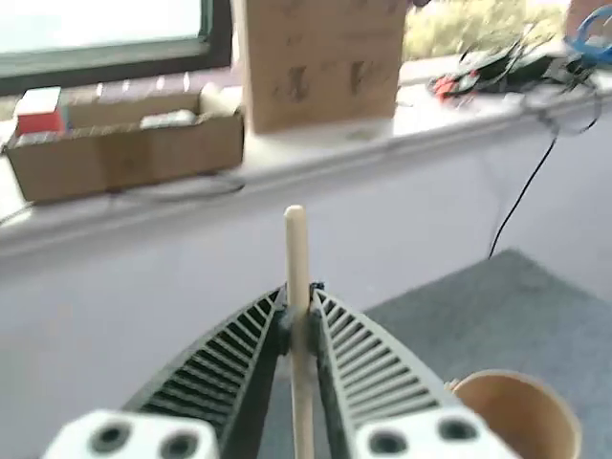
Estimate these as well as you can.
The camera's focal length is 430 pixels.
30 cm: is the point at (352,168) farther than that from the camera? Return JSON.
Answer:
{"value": true}
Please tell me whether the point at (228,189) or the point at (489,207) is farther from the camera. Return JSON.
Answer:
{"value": "point at (489,207)"}
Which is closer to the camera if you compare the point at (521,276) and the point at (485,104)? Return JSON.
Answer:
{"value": "point at (485,104)"}
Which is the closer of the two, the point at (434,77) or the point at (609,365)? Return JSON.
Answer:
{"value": "point at (609,365)"}
